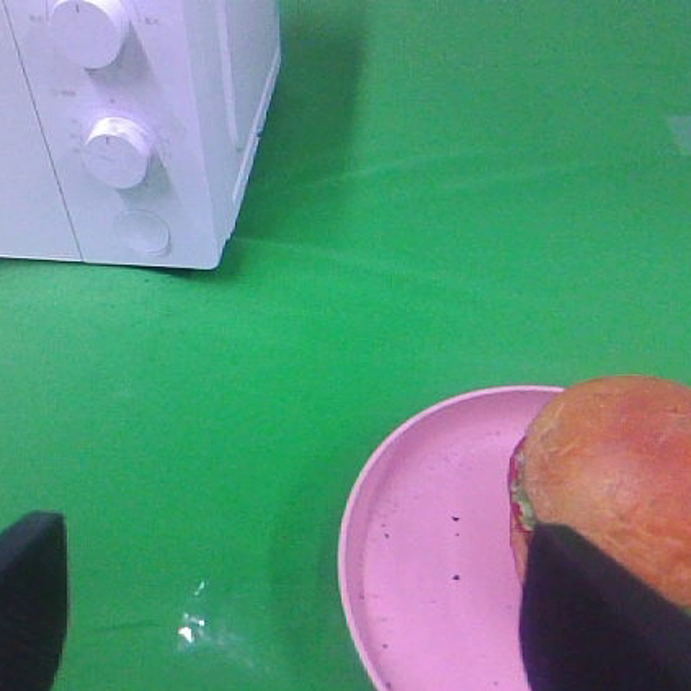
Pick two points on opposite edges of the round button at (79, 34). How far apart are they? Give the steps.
True size: about 3.7 cm
Edges: (51, 34), (126, 34)
Size in pixels = 126 - 51 = 75 px
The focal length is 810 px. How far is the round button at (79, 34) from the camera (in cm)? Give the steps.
Distance from the camera = focal length * true size / size in pixels = 810 * 3.7 / 75 = 40.0 cm
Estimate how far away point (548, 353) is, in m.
0.488
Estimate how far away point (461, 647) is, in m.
0.366
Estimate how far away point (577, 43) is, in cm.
74.5
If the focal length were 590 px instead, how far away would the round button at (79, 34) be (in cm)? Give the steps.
Distance from the camera = focal length * true size / size in pixels = 590 * 3.7 / 75 = 29.1 cm
